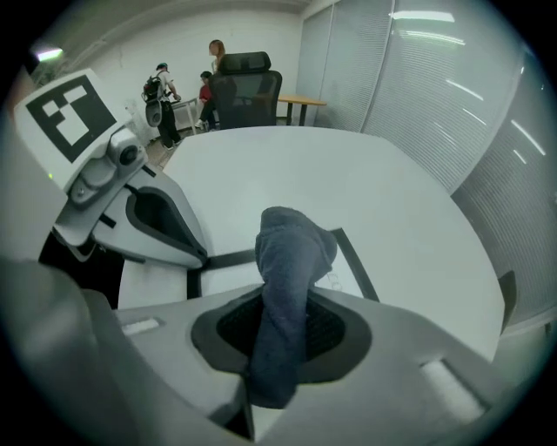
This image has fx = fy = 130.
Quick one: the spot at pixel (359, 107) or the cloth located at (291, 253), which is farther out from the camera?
spot at pixel (359, 107)
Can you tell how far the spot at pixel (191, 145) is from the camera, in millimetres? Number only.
343
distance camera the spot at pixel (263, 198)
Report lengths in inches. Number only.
8.3
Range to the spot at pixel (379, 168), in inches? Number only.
12.5
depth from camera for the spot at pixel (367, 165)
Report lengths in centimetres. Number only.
31.9
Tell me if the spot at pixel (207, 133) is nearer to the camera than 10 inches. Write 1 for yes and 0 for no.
0
